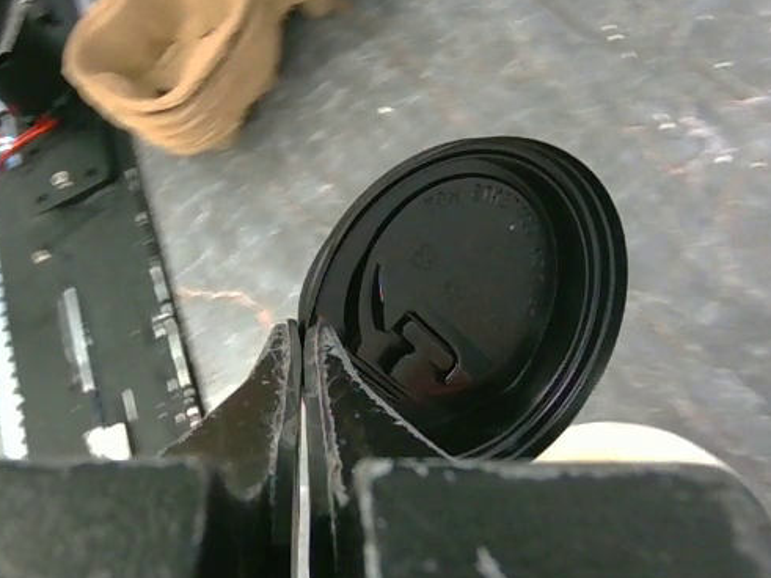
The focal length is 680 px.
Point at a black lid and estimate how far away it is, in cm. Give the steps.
Location: (465, 286)
Edges: (376, 183), (593, 383)
Size in the image = sqrt((593 - 376)^2 + (383 - 183)^2) = 295 px
Real size: about 7.3 cm
Depth = focal length * real size / size in the image = 680 * 7.3 / 295 = 16.8 cm
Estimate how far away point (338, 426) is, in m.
0.09
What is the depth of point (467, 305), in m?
0.16
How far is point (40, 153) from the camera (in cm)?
47.7
